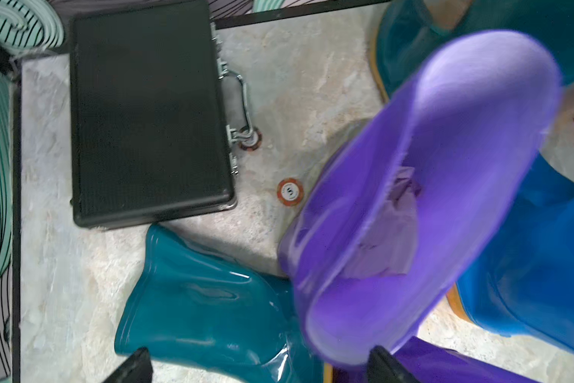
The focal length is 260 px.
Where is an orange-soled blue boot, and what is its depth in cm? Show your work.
Location: (211, 315)
Opposite edges: (131, 294), (330, 378)
Span in pixels = √((330 − 131)² + (378 − 294)²) = 216 px
Real span ≈ 26.2 cm
Depth = focal length × real span ÷ span in pixels = 260 × 26.2 ÷ 216 = 31.5 cm
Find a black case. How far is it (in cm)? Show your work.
Location: (151, 151)
Opposite edges: (71, 123), (223, 104)
Span in pixels = √((223 − 71)² + (123 − 104)²) = 153 px
Real span ≈ 20.1 cm
Depth = focal length × real span ÷ span in pixels = 260 × 20.1 ÷ 153 = 34.2 cm
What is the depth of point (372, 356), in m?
0.089
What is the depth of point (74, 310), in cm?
35.6
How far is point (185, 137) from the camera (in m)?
0.335
